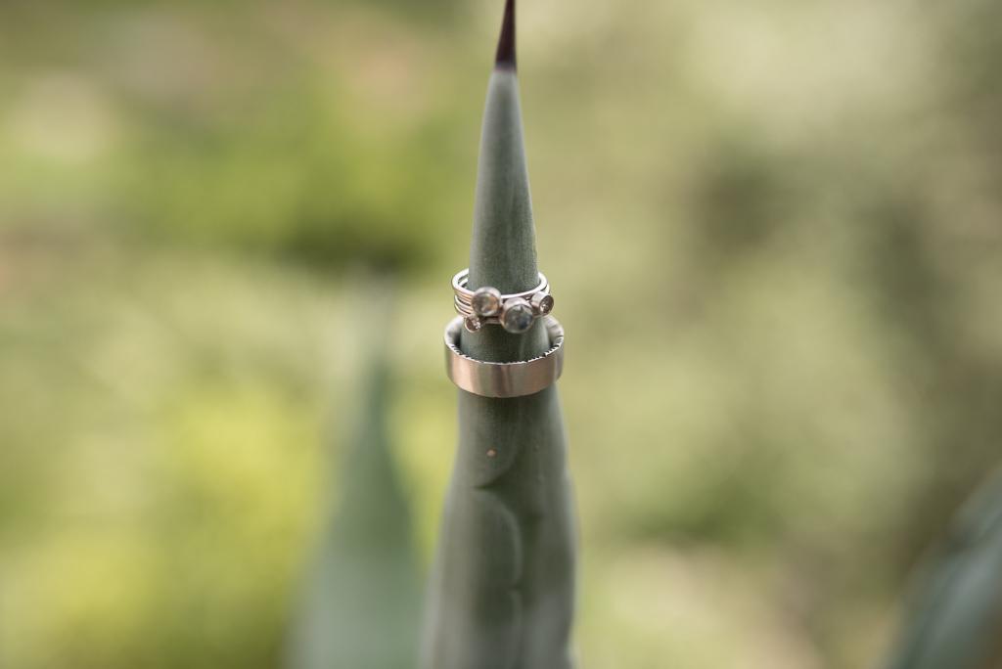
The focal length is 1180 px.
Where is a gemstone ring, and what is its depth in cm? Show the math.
Location: (500, 304)
Edge pixels: (453, 301), (552, 308)
Apparent size = √((552 − 453)² + (308 − 301)²) = 99 px
Real size ≈ 1.9 cm
Distance from the camera = focal length × real size / apparent size = 1180 × 1.9 / 99 = 22.6 cm
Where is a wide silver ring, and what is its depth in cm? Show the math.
Location: (504, 371)
Edge pixels: (445, 367), (562, 366)
Apparent size = √((562 − 445)² + (367 − 366)²) = 117 px
Real size ≈ 2.3 cm
Distance from the camera = focal length × real size / apparent size = 1180 × 2.3 / 117 = 23.2 cm
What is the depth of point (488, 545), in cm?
24.9
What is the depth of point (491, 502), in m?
0.24
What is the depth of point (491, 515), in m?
0.25
